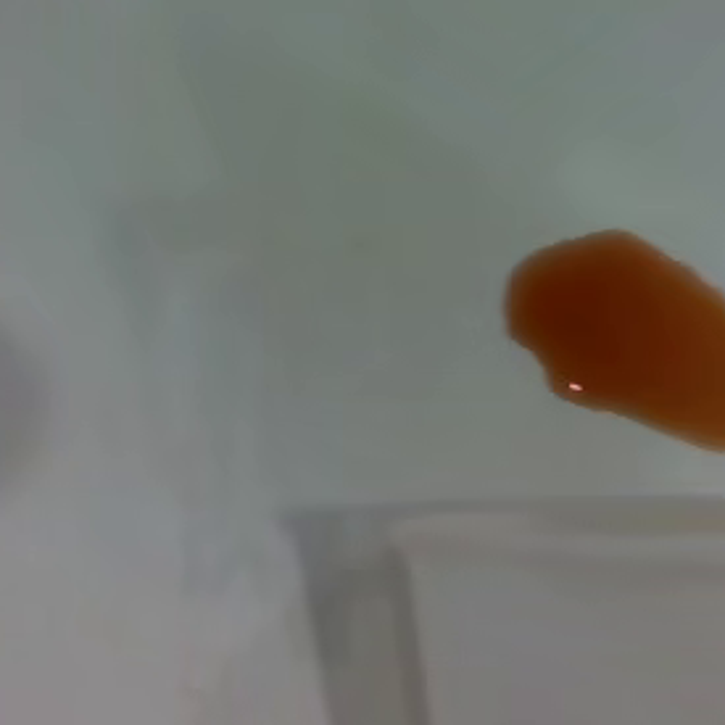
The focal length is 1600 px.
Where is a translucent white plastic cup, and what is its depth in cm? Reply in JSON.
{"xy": [660, 628], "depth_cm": 25.5}
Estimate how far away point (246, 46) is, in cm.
27.0
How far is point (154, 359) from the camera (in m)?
0.25
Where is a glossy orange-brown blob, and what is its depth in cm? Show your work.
Position in the image: (639, 341)
Edges: (620, 414), (674, 260)
Size in the image = √((674 - 620)² + (414 - 260)²) = 163 px
Actual size ≈ 2.9 cm
Depth = focal length × actual size / size in the image = 1600 × 2.9 / 163 = 28.5 cm
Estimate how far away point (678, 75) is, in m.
0.29
